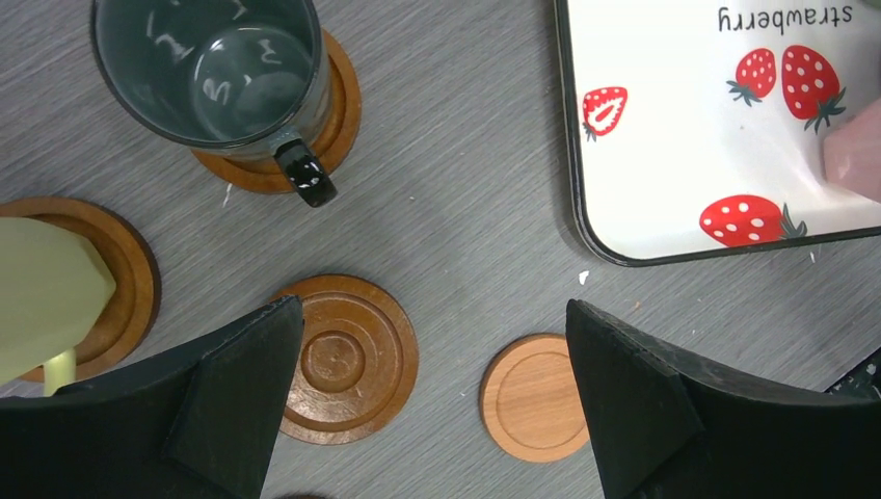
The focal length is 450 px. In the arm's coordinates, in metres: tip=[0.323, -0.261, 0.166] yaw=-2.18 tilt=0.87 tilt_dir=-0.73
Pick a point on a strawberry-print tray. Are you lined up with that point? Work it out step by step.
Strawberry-print tray: at (714, 85)
Going straight down, the gripper lands at: (404, 276)
Gap right in the image ≈ 0.218 m
Gap up in the image ≈ 0.134 m
Image right, in the arm's axes = (cos(yaw), sin(yaw)) = (cos(-2.18), sin(-2.18)) = (-0.572, -0.820)
Image up, in the arm's axes = (-sin(yaw), cos(yaw)) = (0.820, -0.572)
Move = gap right × image right + gap up × image up = 0.218 × (-0.572, -0.820) + 0.134 × (0.820, -0.572) = (-0.015, -0.255) m
New position = tip + move = (0.323, -0.261) + (-0.015, -0.255) = (0.308, -0.516) m
Distance to move = √((-0.015)² + (-0.255)²) = 0.255 m
Lined up (within 0.02 m)? 0.255 ≥ 0.02, so no
